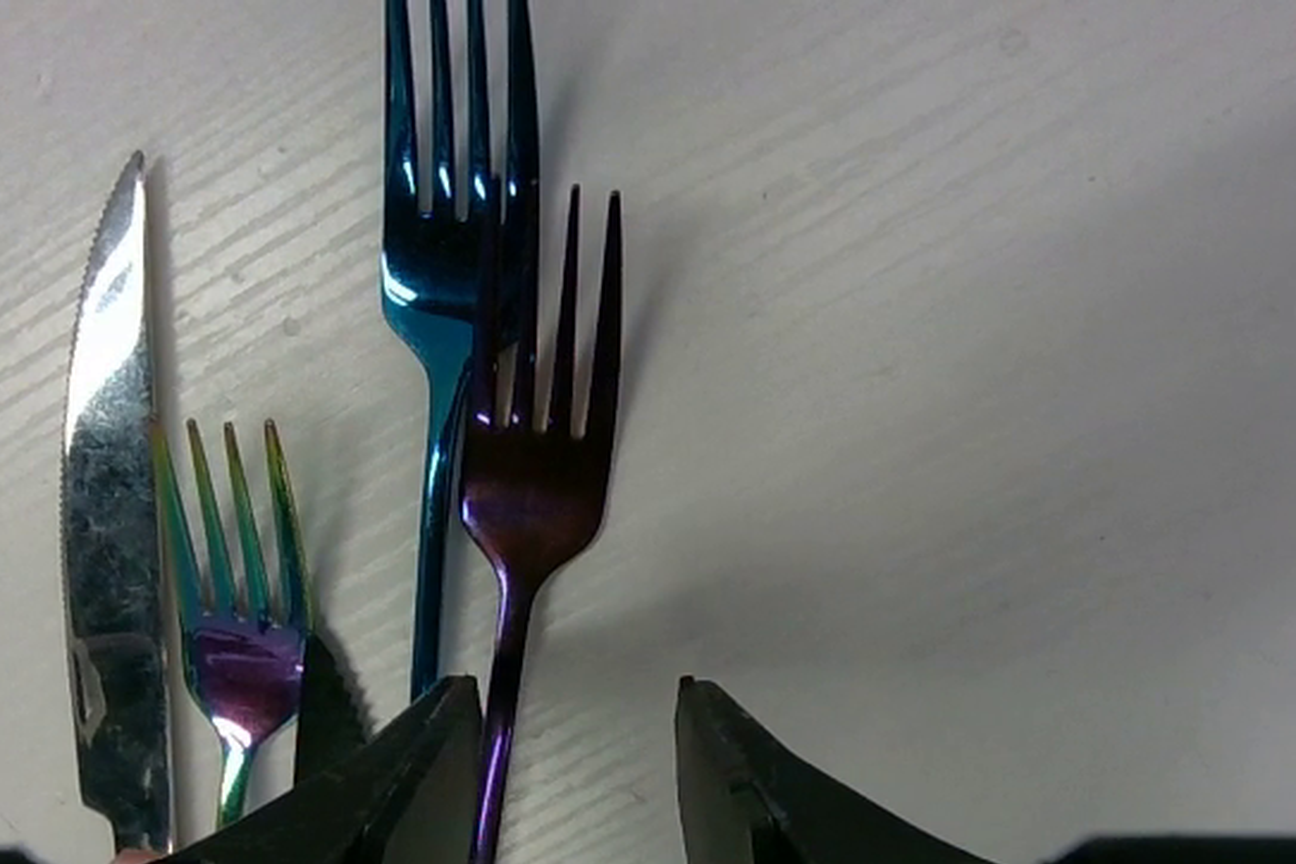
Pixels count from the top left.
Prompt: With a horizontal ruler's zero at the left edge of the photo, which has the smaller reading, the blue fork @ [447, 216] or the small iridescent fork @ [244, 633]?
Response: The small iridescent fork.

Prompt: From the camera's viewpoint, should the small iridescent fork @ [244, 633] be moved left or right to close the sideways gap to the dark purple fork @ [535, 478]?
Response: Right.

